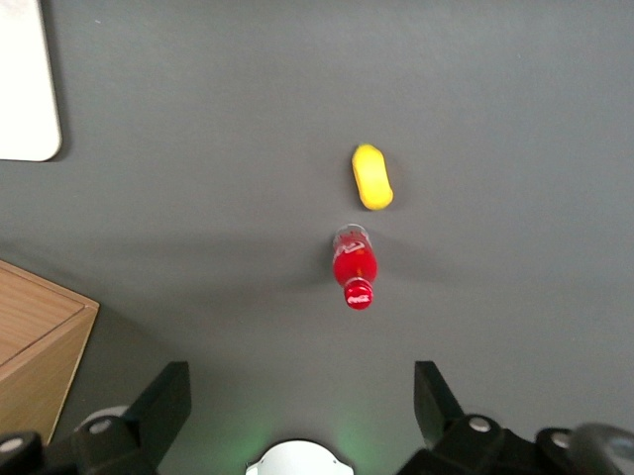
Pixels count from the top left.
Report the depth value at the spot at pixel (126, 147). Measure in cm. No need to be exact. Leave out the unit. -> 51
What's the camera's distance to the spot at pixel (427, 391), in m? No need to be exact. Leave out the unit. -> 0.12
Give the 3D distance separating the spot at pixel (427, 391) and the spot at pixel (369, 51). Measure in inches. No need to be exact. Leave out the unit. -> 18
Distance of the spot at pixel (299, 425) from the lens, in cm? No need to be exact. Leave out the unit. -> 65
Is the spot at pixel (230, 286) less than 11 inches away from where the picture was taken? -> No
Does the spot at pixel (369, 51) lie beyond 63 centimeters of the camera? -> No
